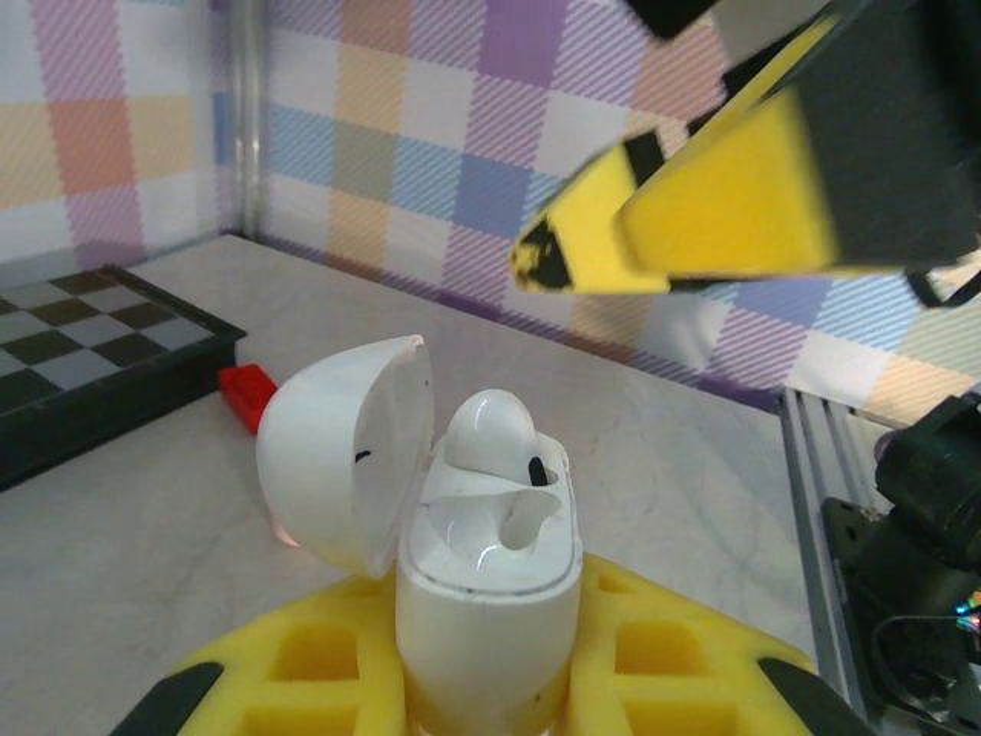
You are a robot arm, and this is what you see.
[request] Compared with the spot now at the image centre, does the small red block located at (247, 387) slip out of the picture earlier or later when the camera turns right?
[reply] earlier
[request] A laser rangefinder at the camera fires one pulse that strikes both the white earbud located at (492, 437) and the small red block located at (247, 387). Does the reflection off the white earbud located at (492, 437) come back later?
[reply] no
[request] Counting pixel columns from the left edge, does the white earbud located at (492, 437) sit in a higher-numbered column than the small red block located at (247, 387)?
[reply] yes
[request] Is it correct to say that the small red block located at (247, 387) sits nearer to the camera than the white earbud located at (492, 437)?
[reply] no
